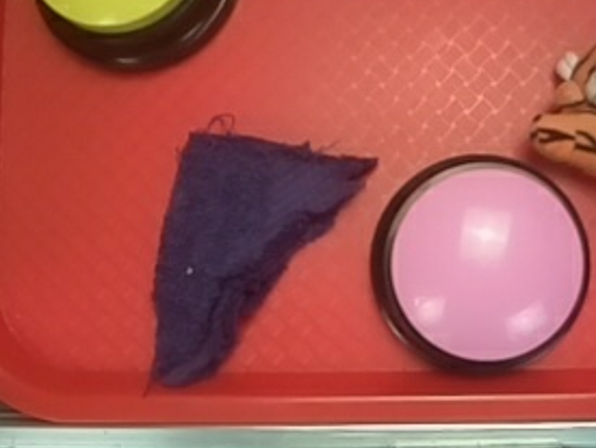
Operator: What's the camera's distance to the spot at pixel column 421, row 273? Give it in millimetres. Format: JSON
Robot: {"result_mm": 256}
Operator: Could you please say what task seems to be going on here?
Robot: Possibly picking or sorting objects on a tray
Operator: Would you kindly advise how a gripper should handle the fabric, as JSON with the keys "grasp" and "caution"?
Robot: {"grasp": "pinch a raised fold and lift gently", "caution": "avoid pulling on the loose threads at the frayed edge"}
Operator: Which is closer to the camera if you compare the spot at pixel column 304, row 252 and the spot at pixel column 555, row 282? Format: JSON
Robot: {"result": "spot at pixel column 555, row 282"}
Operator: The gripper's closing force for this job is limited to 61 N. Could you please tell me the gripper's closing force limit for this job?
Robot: The gripper's closing force is limited to 61 N.
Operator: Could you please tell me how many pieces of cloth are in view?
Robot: One piece
Operator: depth from camera for the dark blue cloth at column 235, row 249
Give it in millimetres. Format: JSON
Robot: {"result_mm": 276}
